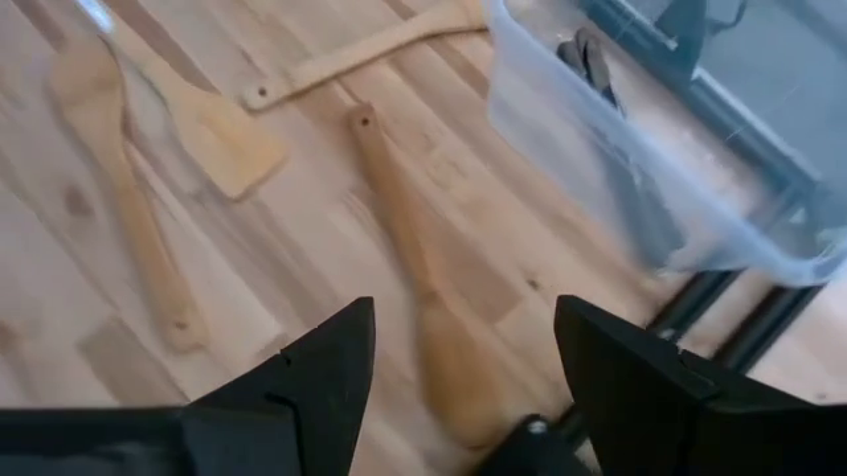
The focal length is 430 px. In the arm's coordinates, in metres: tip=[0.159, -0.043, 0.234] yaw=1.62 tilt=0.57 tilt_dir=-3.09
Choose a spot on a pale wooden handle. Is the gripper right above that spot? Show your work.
Pale wooden handle: pixel (387, 180)
Where the gripper would land: (445, 324)
Error right in the image ≈ -0.050 m
Error up in the image ≈ 0.124 m
Image right, in the arm's axes = (cos(yaw), sin(yaw)) = (cos(1.62), sin(1.62)) = (-0.049, 0.999)
Image up, in the arm's axes = (-sin(yaw), cos(yaw)) = (-0.999, -0.049)
Move = error right * image right + error up * image up = -0.050 * (-0.049, 0.999) + 0.124 * (-0.999, -0.049) = (-0.121, -0.056) m
Goal = tip + move = (0.159, -0.043) + (-0.121, -0.056) = (0.038, -0.099) m
Length of the move = sqrt((-0.121)^2 + (-0.056)^2) = 0.133 m
Lined up (within 0.02 m)? 0.133 >= 0.02, so no
